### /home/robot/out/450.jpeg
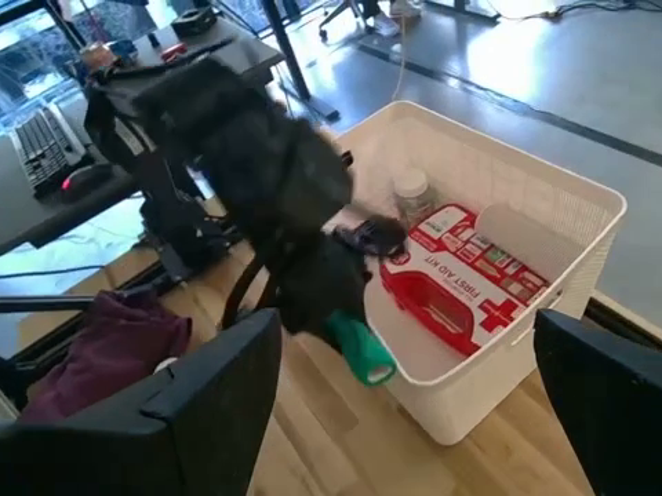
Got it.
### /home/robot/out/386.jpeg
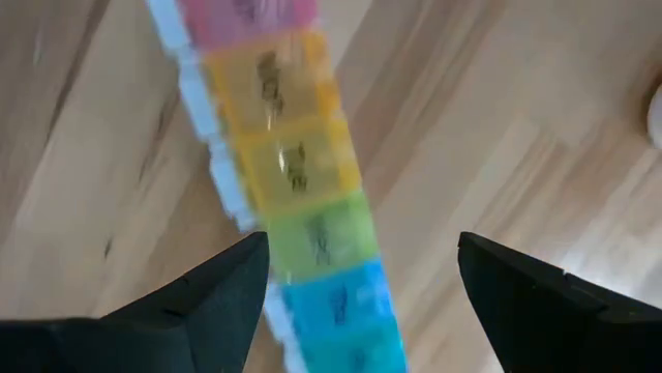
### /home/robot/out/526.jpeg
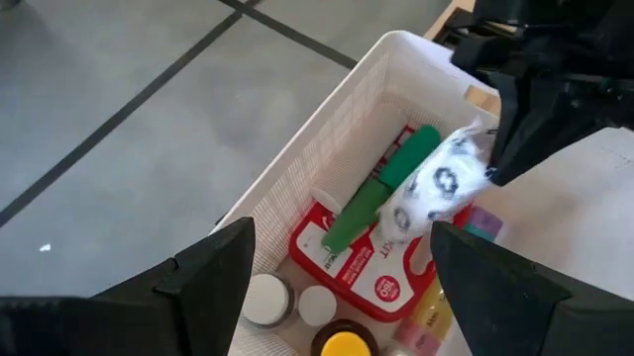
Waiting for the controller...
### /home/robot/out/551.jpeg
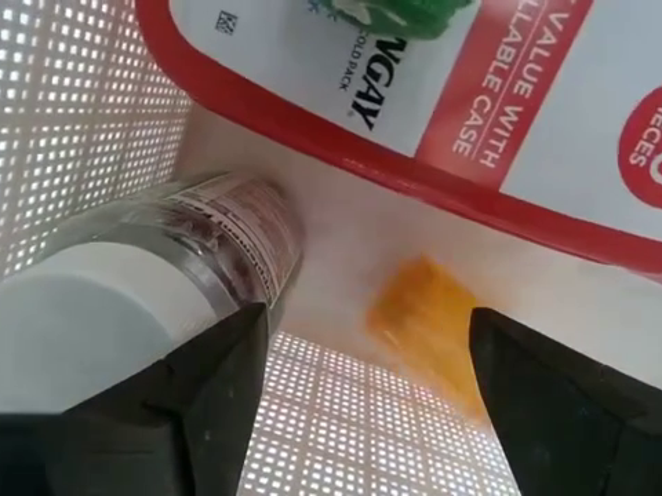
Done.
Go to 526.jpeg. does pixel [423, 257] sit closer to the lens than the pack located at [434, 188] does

no

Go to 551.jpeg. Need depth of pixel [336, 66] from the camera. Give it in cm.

9.3cm

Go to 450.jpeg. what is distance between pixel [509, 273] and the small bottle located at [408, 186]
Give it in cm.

21.3cm

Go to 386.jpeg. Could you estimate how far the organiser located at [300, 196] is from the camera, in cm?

13.2cm

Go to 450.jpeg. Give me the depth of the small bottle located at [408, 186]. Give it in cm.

69.1cm

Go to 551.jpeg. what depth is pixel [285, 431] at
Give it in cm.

16.0cm

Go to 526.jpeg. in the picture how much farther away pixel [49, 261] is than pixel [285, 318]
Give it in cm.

99.0cm

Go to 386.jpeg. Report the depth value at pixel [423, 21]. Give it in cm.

15.3cm

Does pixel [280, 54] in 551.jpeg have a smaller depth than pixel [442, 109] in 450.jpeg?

yes

